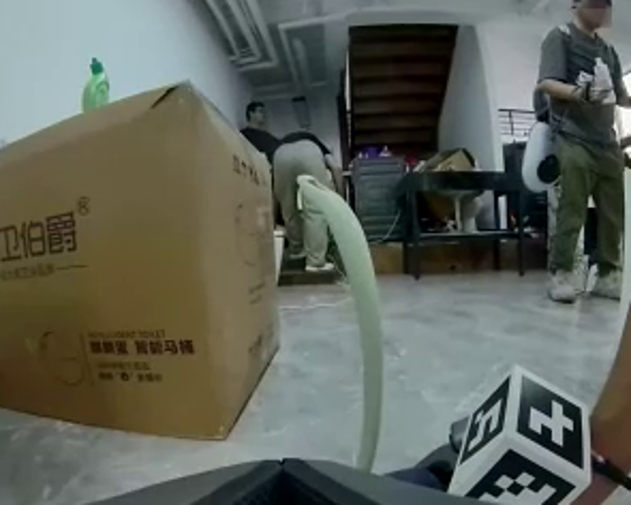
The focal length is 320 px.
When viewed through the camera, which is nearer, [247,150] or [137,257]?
[137,257]

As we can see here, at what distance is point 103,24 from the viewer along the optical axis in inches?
48.61

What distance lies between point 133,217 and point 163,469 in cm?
43.4

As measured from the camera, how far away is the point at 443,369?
2.611 ft

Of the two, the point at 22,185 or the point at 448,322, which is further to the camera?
the point at 448,322

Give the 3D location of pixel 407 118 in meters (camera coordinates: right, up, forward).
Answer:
(1.255, 1.830, 4.298)

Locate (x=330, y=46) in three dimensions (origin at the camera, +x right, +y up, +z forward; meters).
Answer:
(0.203, 2.367, 3.473)

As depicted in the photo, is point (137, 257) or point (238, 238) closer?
point (137, 257)

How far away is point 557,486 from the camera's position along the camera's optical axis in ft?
0.434

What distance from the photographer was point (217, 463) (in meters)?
0.449

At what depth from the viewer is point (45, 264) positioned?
1.687 feet

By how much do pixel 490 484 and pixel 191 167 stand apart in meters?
0.544

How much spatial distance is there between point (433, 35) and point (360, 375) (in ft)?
13.041

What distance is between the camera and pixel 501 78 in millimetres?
3284

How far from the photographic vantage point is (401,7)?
9.324ft

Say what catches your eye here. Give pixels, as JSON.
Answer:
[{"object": "handle", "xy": [371, 339]}]

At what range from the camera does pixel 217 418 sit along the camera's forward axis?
522 mm

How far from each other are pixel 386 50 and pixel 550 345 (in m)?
3.707
